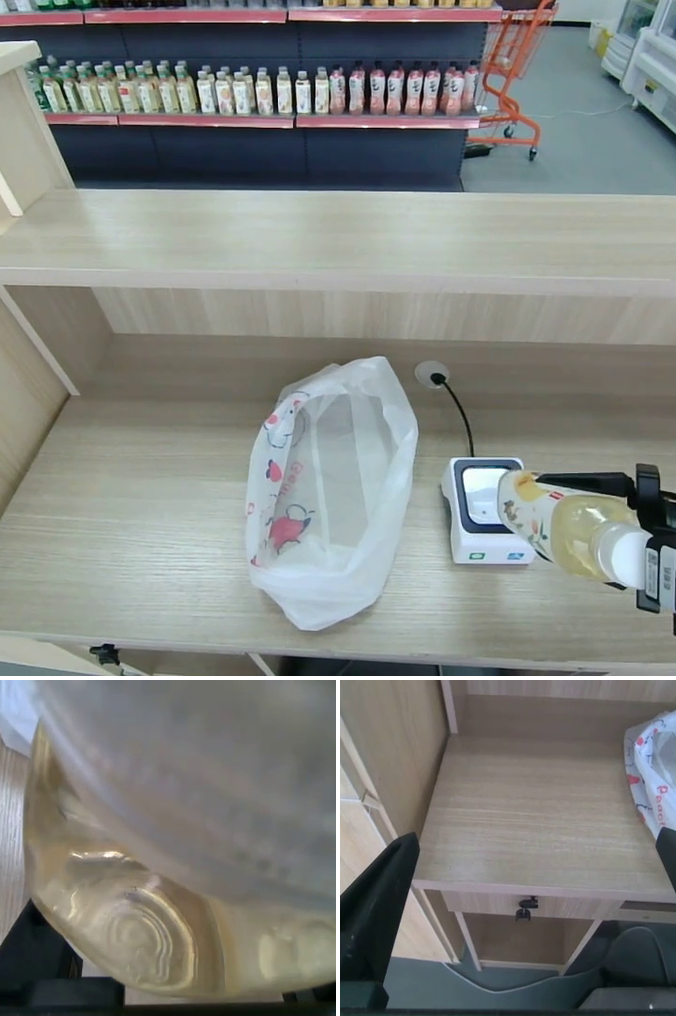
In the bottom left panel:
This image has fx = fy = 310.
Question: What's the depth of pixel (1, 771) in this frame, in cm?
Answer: 25.5 centimetres.

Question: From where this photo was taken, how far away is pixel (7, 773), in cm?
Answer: 25.9 centimetres from the camera.

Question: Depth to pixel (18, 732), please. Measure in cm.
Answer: The camera is 24.6 centimetres from pixel (18, 732).

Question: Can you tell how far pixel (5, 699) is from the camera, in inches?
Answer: Its depth is about 9.2 inches.

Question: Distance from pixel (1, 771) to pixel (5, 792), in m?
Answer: Just about 0.019 metres.

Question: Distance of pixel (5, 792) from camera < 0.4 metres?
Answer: Yes.

